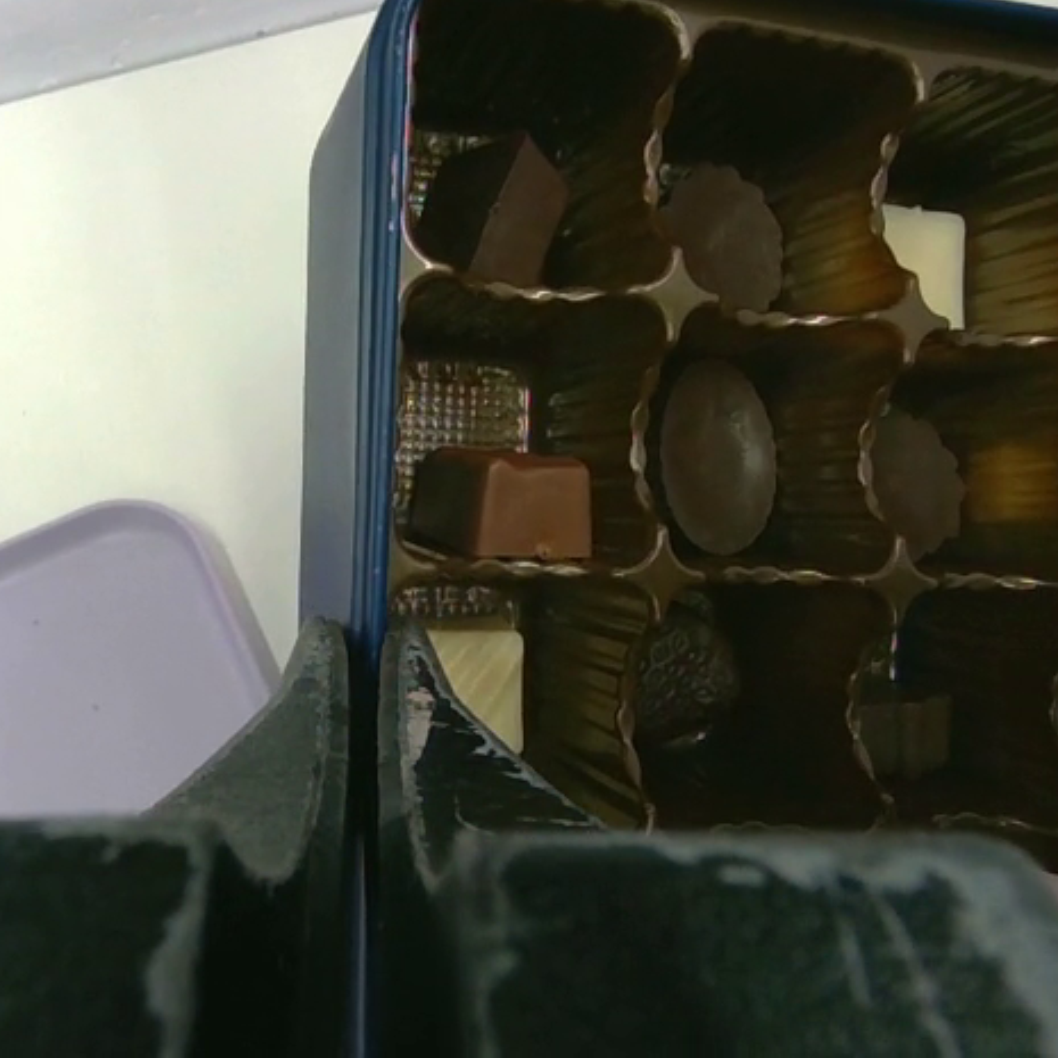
<question>In this wrist-camera image, is the chocolate @ <499, 506> farther from the camera than the tray @ <30, 688> or closer to it?</question>
<answer>closer</answer>
<question>is a 3 centimeters opening between the fingers wide enough for the chocolate @ <499, 506>?</question>
<answer>Yep.</answer>
<question>Down or up in the picture: which way must the chocolate @ <499, 506> go to end up at the tray @ <30, 688>?</question>
<answer>down</answer>
<question>Horizontal direction for moving the chocolate @ <499, 506> to the tray @ <30, 688>? (left/right)</question>
<answer>left</answer>
